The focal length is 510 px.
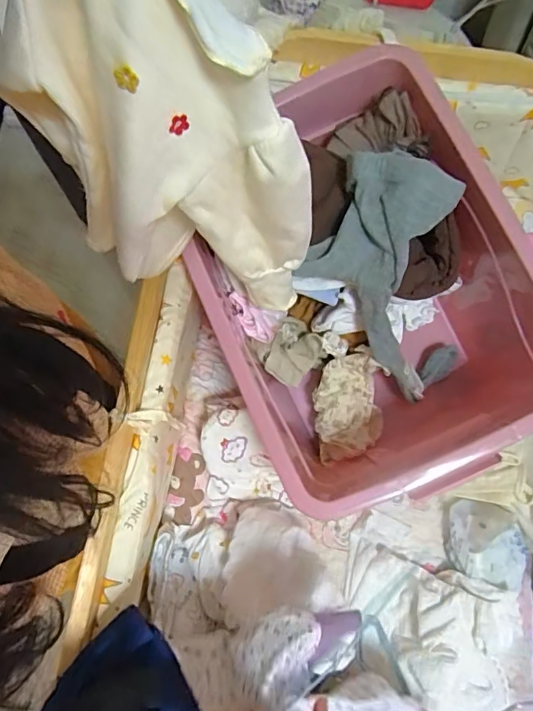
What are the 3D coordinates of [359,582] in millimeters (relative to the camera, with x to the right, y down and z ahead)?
(127, 307, 687)

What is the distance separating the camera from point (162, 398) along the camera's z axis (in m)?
0.584

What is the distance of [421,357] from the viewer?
758 mm

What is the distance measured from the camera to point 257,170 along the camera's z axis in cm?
37.7

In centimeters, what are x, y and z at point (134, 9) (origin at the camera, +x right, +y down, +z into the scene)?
(-7.1, -18.6, 27.2)

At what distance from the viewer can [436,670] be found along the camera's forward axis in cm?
63.8

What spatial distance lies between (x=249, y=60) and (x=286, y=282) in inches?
10.70

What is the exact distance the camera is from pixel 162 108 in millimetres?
323

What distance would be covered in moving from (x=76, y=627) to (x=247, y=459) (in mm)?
279

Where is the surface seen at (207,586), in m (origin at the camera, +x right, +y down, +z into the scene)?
(-0.074, 0.288, 0.631)

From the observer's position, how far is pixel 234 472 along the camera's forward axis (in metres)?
0.695

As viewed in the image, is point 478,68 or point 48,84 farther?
point 478,68

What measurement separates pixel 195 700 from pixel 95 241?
1.417 feet

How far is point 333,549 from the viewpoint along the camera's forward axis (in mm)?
717

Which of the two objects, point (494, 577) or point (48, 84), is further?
point (494, 577)

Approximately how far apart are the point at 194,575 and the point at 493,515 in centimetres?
41.9

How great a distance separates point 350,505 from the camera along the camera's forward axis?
20.15 inches

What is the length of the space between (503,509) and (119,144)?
0.668 m

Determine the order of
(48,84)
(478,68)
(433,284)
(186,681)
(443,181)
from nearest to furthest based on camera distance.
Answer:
(48,84)
(186,681)
(443,181)
(433,284)
(478,68)

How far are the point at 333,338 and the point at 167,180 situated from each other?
35.3cm

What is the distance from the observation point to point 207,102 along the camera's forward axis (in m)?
0.331

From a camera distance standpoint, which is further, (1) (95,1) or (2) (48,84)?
(2) (48,84)

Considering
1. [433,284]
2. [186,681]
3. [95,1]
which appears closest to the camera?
[95,1]
